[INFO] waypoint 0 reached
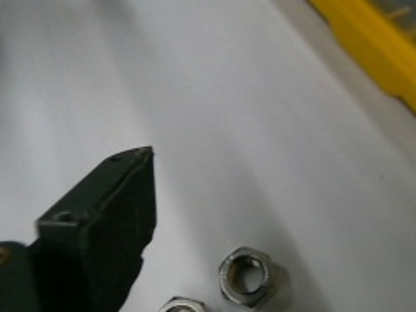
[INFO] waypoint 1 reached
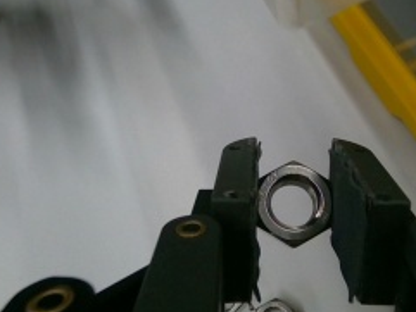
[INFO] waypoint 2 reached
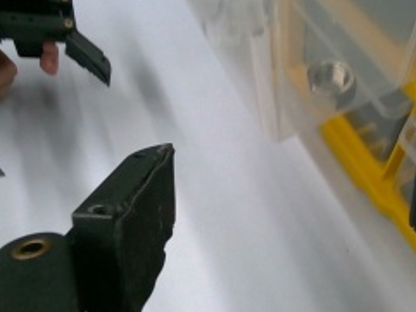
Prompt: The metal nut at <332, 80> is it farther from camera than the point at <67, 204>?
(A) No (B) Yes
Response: (A)

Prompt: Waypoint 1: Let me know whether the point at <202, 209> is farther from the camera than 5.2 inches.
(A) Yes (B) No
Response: (B)

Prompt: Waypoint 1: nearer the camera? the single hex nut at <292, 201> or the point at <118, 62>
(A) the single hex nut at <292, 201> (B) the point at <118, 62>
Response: (A)

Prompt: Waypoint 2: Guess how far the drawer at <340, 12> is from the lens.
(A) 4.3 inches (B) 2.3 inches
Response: (A)

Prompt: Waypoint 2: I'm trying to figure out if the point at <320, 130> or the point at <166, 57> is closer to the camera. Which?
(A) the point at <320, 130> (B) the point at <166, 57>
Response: (A)

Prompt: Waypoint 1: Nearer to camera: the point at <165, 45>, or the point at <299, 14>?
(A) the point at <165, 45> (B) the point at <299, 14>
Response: (B)

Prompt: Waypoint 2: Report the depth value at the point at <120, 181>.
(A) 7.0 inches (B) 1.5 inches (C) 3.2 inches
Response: (C)

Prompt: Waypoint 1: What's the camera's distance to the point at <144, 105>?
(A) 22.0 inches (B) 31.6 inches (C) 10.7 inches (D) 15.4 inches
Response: (C)

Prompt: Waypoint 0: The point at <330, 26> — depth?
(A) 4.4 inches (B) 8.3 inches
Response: (B)

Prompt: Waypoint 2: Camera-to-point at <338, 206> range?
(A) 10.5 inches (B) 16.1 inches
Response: (A)

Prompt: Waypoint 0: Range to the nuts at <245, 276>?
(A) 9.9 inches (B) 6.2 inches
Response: (B)

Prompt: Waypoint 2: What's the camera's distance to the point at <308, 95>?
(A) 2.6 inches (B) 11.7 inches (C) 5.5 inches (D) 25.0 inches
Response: (C)

